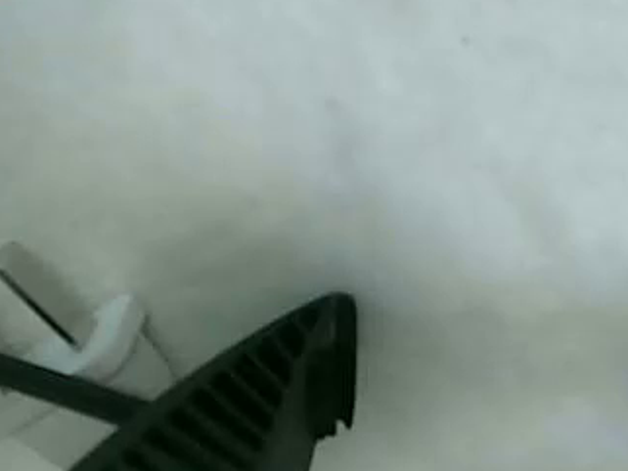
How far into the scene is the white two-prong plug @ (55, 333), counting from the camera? around 156mm
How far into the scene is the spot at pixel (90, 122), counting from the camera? around 140mm
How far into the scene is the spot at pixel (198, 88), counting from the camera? around 135mm
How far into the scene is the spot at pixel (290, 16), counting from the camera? around 128mm
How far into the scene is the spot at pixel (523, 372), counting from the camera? around 147mm
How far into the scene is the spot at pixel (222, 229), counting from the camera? around 145mm
